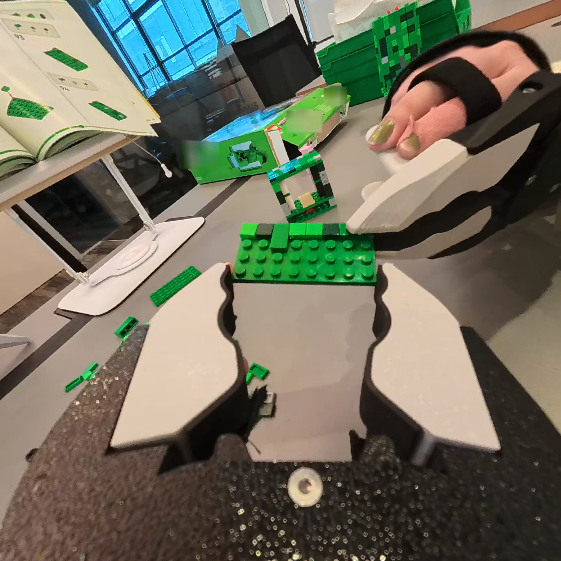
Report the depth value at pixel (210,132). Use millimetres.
3943 millimetres.
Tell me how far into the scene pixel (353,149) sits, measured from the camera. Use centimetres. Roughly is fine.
49 centimetres.
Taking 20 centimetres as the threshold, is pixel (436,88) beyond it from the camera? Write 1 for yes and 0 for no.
0
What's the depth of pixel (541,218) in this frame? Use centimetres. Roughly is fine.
21 centimetres.
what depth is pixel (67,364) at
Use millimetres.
339 millimetres.
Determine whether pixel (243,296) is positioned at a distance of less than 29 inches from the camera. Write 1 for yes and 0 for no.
1
